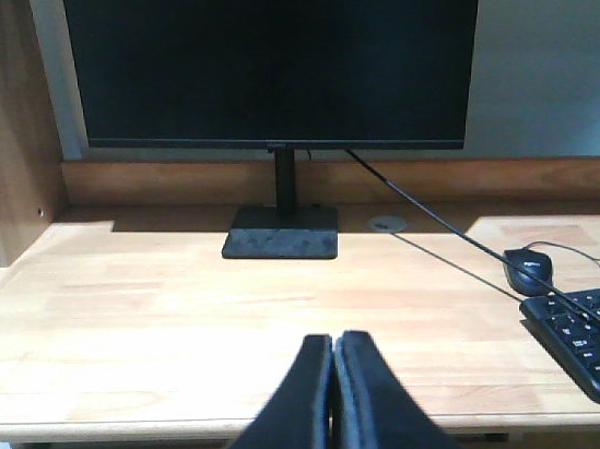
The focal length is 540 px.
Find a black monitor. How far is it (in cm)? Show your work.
Location: (271, 69)
Endpoints: (85, 125), (465, 125)
Size in pixels = 465 - 85 = 380 px
True size ≈ 53.4 cm
Distance = focal length · true size / size in pixels = 540 · 53.4 / 380 = 75.9 cm
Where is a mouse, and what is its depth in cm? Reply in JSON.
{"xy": [529, 269], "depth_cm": 73.4}
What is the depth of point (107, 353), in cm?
61.2
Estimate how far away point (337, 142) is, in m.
0.784
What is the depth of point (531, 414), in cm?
53.5
